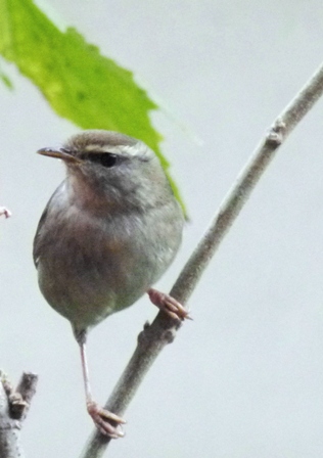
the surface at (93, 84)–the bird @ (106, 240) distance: 12.0 centimeters
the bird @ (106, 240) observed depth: 32.8 centimeters
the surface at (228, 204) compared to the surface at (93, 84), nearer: the surface at (93, 84)
